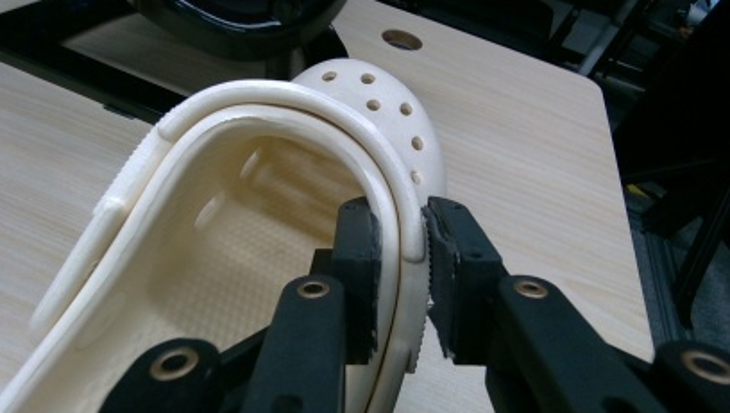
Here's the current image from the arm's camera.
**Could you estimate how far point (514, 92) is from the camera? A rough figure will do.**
Approx. 43cm.

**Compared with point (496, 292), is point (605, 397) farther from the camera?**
No.

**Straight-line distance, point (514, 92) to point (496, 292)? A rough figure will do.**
Approx. 41cm.

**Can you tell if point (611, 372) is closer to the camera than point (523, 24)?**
Yes.

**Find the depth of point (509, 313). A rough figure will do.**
Approx. 7cm.

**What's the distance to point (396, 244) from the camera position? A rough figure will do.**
Approx. 10cm.

